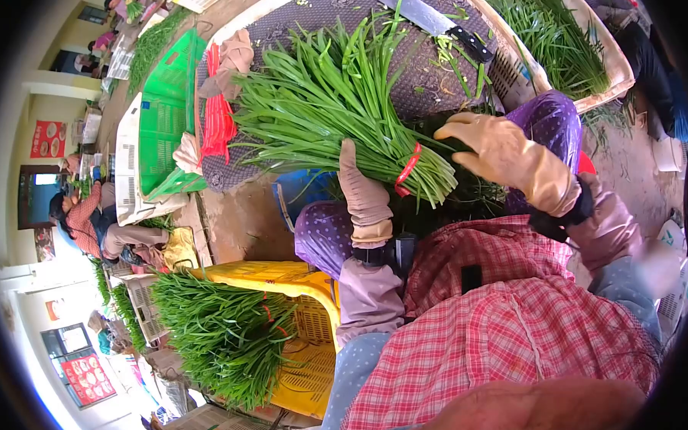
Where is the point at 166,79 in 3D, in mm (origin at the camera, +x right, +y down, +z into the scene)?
(-913, -683, 791)

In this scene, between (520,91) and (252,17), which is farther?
(252,17)

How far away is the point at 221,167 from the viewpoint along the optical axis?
0.518 meters

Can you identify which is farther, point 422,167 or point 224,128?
point 224,128

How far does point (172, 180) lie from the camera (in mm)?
639

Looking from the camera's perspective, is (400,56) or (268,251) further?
(268,251)

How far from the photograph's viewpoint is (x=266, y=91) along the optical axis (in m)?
0.336

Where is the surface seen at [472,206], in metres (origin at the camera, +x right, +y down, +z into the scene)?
(0.301, -0.017, 0.492)

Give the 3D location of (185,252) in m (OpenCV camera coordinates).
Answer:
(-0.943, 0.236, 1.162)

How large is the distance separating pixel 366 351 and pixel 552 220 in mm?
289

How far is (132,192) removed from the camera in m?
1.020

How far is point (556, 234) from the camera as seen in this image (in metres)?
0.218

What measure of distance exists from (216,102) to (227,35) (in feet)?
0.926

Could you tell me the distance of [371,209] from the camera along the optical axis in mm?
349

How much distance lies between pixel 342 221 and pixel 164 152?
3.422 ft

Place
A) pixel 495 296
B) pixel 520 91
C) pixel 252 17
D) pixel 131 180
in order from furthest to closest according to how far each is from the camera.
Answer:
pixel 131 180
pixel 252 17
pixel 520 91
pixel 495 296

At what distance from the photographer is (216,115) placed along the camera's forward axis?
0.492 meters

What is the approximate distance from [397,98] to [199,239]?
1217 millimetres

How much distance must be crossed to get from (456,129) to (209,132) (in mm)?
553

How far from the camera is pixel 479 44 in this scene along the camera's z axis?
11.95 inches

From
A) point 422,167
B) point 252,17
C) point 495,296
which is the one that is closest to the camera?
point 495,296

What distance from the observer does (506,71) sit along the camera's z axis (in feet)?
1.380

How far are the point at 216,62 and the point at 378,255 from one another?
642 mm
